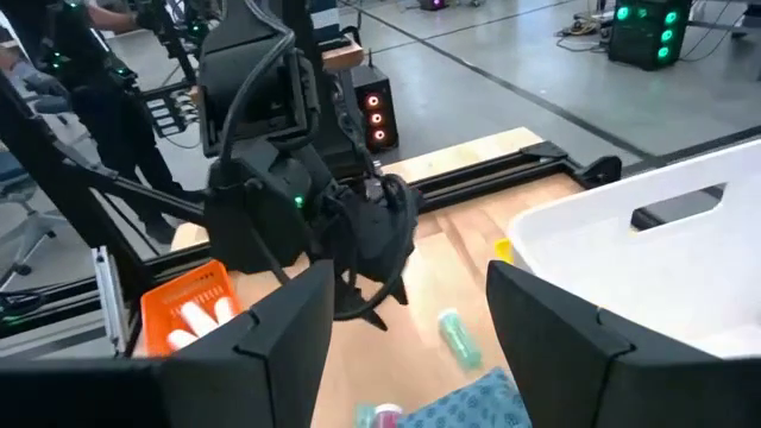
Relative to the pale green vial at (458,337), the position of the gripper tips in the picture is higher.
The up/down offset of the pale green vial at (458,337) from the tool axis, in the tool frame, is 0.233m down.
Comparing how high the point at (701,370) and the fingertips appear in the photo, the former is lower.
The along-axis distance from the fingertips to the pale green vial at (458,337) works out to 0.266m.
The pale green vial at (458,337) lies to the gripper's right.
